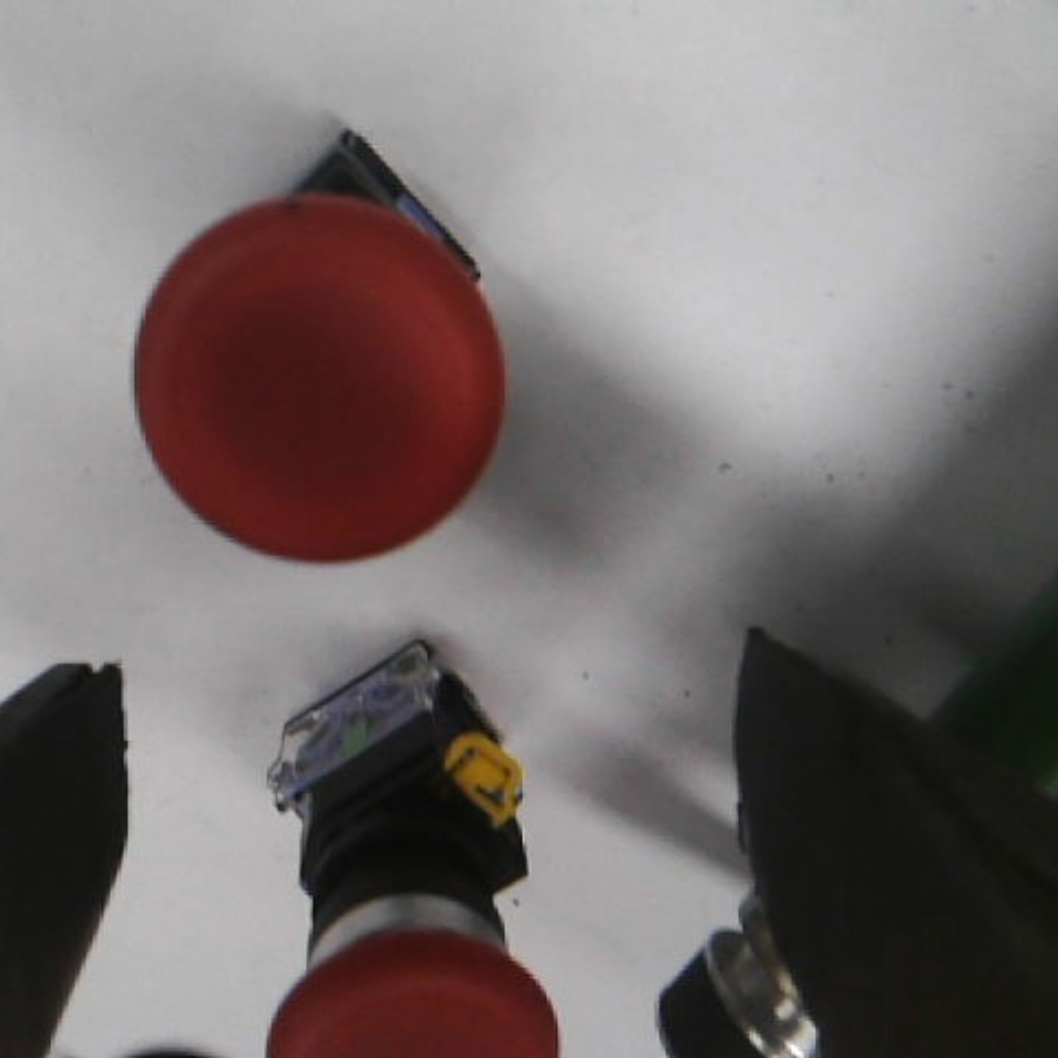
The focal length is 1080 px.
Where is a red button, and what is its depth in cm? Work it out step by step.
Pixel: (322, 373)
Edges: (187, 248), (449, 510)
Size in the image = √((449 - 187)² + (510 - 248)²) = 371 px
True size ≈ 3.8 cm
Distance from the camera = focal length × true size / size in the image = 1080 × 3.8 / 371 = 11.1 cm
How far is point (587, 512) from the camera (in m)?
0.198
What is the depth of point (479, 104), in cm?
17.5
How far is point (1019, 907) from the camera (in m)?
0.072
